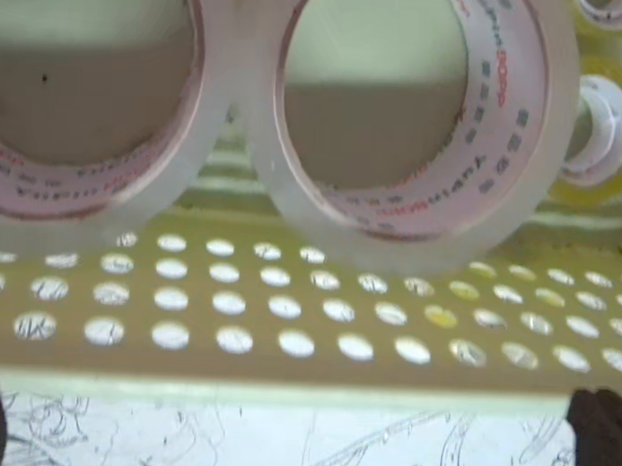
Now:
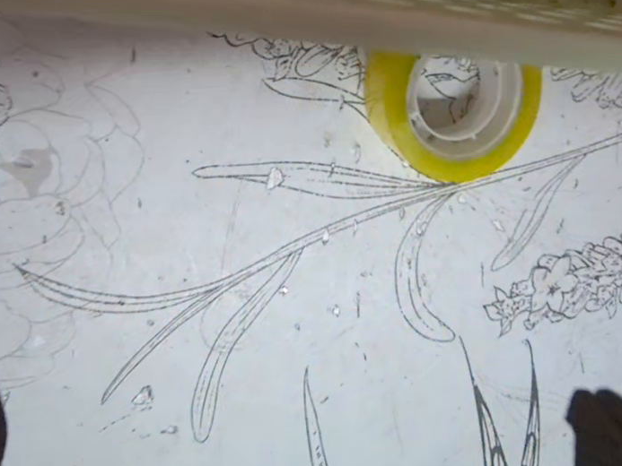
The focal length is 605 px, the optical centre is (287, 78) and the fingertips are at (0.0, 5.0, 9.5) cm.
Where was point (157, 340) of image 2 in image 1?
out of view
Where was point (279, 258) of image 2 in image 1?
[348, 454]
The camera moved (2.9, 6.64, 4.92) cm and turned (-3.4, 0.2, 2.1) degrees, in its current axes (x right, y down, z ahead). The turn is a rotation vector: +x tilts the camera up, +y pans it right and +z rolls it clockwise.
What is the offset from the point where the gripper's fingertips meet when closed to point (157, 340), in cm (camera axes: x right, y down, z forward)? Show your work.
Match in image 1: out of view, so can't triangulate
Depth by eye ≈ 18.2 cm
Right of the camera ≈ -3.9 cm
Down from the camera ≈ 7.4 cm
From the fingertips = (right, down, depth) - fingertips = (-3.9, 7.4, 18.2) - (0.0, 5.0, 9.5) = (-3.9, 2.4, 8.7) cm
Would the fingertips close on that exact spot? no
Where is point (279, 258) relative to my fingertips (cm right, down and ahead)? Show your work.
Match in image 1: (348, 454)
Lens distortion: small, but non-square pixels can throw off triangulation
Depth by eye ≈ 18.5 cm
Right of the camera ≈ -0.2 cm
Down from the camera ≈ 5.2 cm
From the fingertips = (right, down, depth) - fingertips = (-0.2, 5.2, 18.5) - (0.0, 5.0, 9.5) = (-0.2, 0.2, 9.0) cm
Would the fingertips close on that exact spot? no
